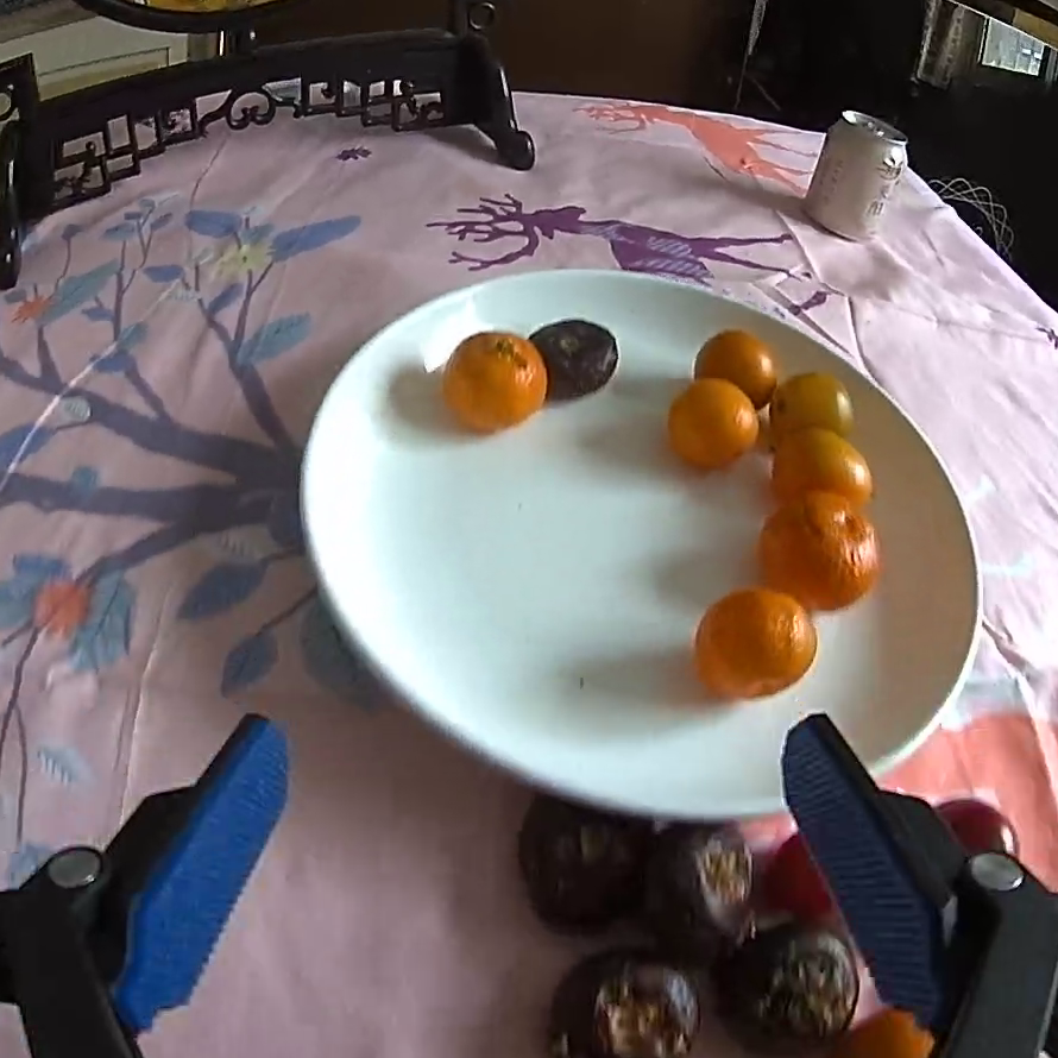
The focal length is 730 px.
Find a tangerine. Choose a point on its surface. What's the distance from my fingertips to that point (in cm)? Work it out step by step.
Where the fingertips would meet: pixel (531, 714), depth ≈ 13.1 cm
Tangerine: pixel (489, 383), depth ≈ 27.3 cm
Ahead = object depth − fingertip depth = 27.3 − 13.1 = 14.2 cm
Right of the fingertips ≈ -1.6 cm
Down from the fingertips ≈ -8.8 cm
Straight-line distance = √(ahead² + right² + down²) = √(14.2² + (-1.6)² + (-8.8)²) = 16.8 cm
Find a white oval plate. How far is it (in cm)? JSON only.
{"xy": [529, 581], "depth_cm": 25.2}
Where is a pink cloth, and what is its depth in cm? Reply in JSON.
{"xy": [7, 581], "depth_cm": 23.0}
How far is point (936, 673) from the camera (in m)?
0.219
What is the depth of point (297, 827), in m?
0.193
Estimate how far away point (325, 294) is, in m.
0.355
